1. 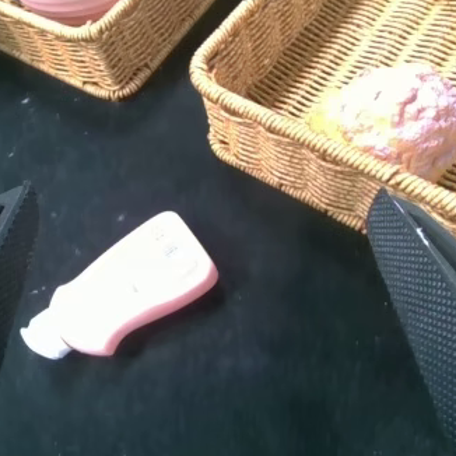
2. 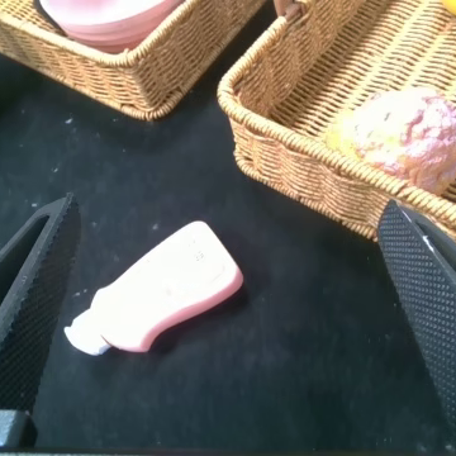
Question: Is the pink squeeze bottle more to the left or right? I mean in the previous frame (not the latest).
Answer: left

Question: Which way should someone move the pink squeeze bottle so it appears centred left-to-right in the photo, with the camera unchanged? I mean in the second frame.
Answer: right

